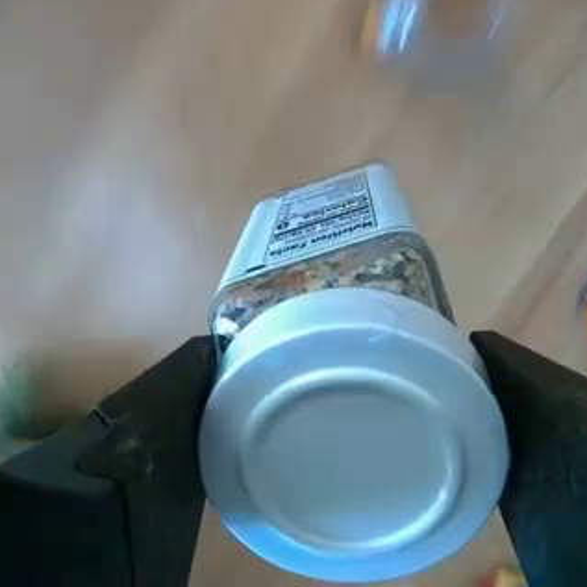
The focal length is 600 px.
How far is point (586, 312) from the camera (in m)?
0.265
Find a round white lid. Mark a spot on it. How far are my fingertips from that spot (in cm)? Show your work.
Where the fingertips would meet: pixel (339, 364), depth ≈ 11.0 cm
Round white lid: pixel (356, 454), depth ≈ 8.4 cm
Forward = object depth − fingertip depth = 8.4 − 11.0 = -2.6 cm
Right of the fingertips ≈ 0.0 cm
Down from the fingertips ≈ 0.8 cm
Distance = √(forward² + right² + down²) = √((-2.6)² + 0.0² + 0.8²) = 2.7 cm
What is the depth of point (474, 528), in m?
0.086
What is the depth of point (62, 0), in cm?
23.4
